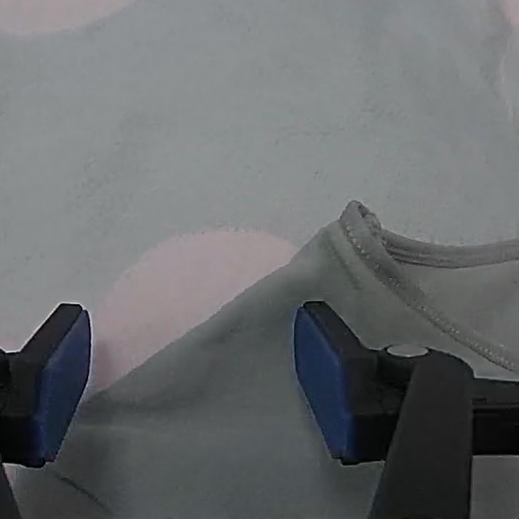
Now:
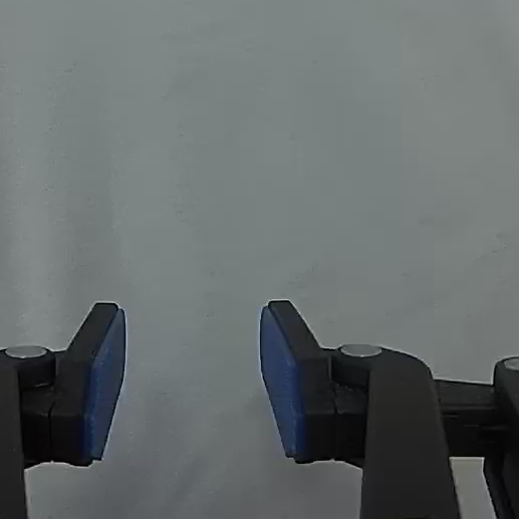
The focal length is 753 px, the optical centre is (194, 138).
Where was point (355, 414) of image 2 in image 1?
on the gripper
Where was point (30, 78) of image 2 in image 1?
out of view
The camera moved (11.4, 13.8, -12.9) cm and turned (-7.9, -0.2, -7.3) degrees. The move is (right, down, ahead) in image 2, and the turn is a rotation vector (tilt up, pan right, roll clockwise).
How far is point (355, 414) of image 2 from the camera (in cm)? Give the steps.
Match in image 1: it moves with the camera, so can't triangulate
Depth by eye ≈ 9.6 cm
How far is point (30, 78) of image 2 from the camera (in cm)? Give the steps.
Match in image 1: out of view, so can't triangulate
Depth by eye ≈ 26.0 cm
